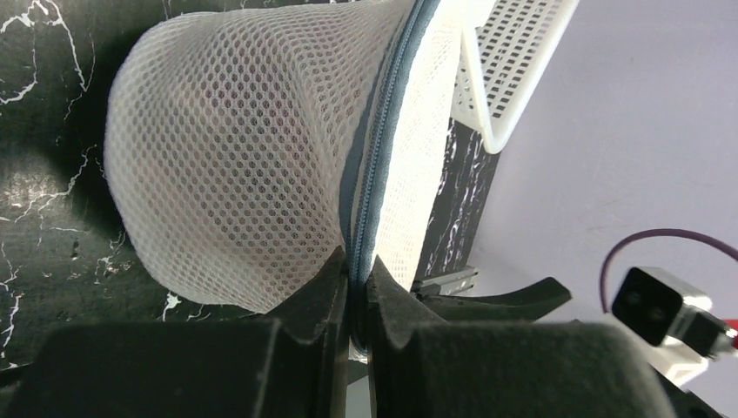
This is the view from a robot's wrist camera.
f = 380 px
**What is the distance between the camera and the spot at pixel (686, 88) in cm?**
59.5

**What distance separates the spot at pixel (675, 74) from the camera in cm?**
60.3

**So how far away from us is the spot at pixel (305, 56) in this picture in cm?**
13.6

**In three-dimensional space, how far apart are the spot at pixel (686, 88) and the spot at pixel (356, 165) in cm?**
73.3

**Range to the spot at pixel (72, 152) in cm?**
18.0

